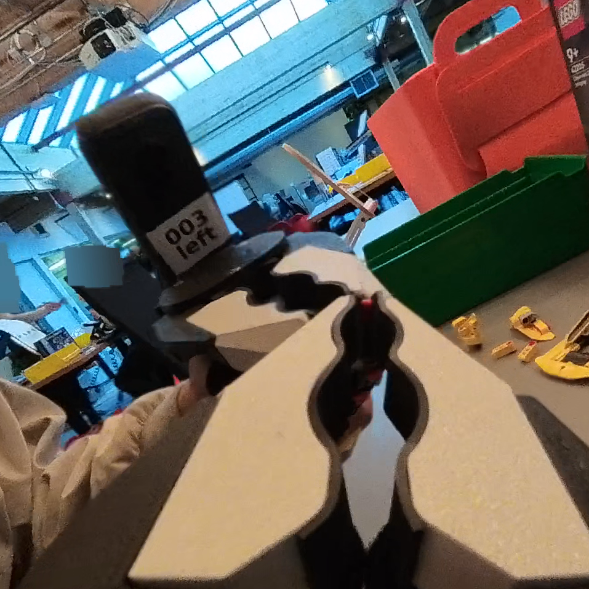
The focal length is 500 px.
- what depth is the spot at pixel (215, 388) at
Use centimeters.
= 24.1
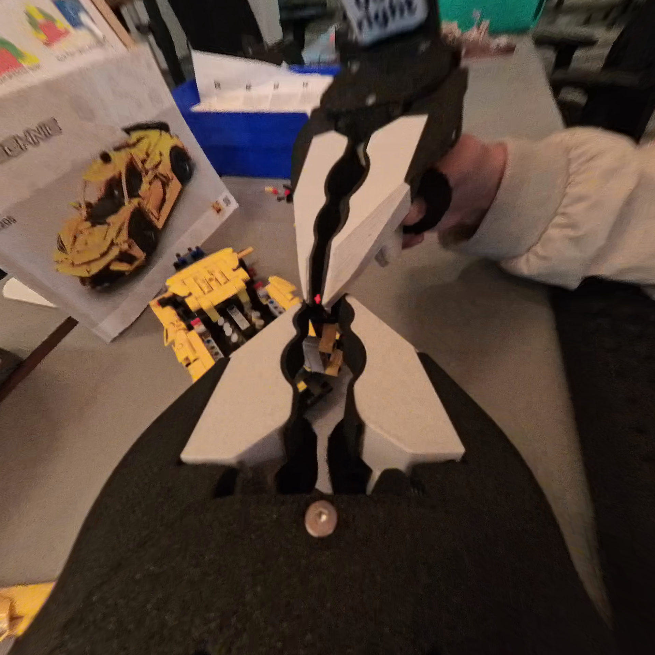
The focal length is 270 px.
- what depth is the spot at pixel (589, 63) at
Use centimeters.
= 252.3
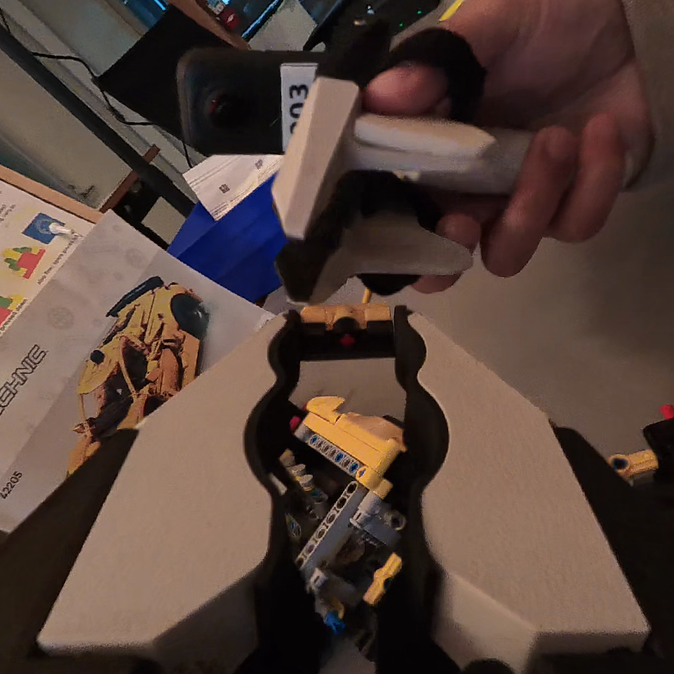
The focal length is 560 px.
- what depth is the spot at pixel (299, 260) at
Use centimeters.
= 16.5
